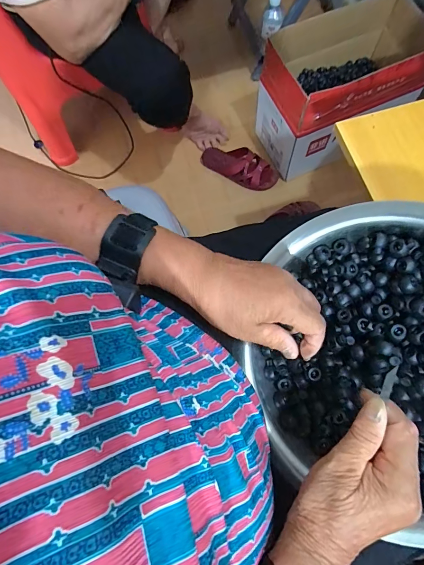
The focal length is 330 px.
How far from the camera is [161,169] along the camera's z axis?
101.3 cm

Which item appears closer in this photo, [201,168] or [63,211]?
[63,211]

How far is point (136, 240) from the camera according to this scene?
27.9cm

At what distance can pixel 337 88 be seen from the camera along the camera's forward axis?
0.675 metres

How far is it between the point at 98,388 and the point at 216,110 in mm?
1059

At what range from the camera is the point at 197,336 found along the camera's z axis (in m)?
0.296

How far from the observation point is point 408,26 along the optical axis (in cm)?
80.1

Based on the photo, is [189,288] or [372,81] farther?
[372,81]

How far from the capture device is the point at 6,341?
0.520ft

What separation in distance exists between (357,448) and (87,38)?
701mm

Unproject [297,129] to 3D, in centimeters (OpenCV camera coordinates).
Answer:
(20.0, -35.9, 74.7)

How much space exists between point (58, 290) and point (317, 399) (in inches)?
11.07

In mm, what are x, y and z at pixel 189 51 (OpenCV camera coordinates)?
(-82, -870, 1219)

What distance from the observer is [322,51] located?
2.769 ft

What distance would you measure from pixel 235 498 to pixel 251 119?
1026 mm

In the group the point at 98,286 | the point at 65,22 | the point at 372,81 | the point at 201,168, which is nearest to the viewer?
the point at 98,286

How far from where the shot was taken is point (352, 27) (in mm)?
798

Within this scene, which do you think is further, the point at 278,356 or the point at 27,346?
the point at 278,356

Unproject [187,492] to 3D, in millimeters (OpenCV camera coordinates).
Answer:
(-13, 115, 190)

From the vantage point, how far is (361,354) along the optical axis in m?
0.333

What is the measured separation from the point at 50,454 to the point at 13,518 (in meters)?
0.023

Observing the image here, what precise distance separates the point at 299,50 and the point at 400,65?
0.262 meters

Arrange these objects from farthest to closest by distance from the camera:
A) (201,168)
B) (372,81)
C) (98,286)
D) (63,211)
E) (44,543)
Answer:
(201,168)
(372,81)
(63,211)
(98,286)
(44,543)
